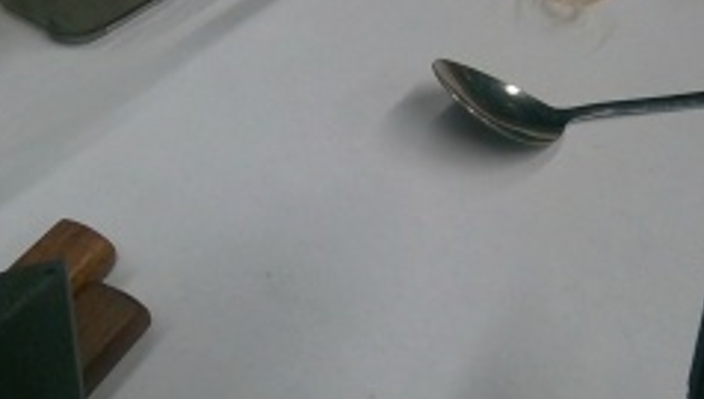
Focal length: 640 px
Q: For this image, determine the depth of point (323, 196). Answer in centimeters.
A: approximately 18 cm
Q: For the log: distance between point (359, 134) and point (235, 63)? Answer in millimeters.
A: approximately 50 mm
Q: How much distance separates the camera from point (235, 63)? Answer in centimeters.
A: approximately 21 cm
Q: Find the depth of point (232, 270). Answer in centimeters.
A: approximately 16 cm
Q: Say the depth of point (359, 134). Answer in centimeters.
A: approximately 20 cm
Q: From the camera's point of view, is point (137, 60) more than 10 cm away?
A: yep
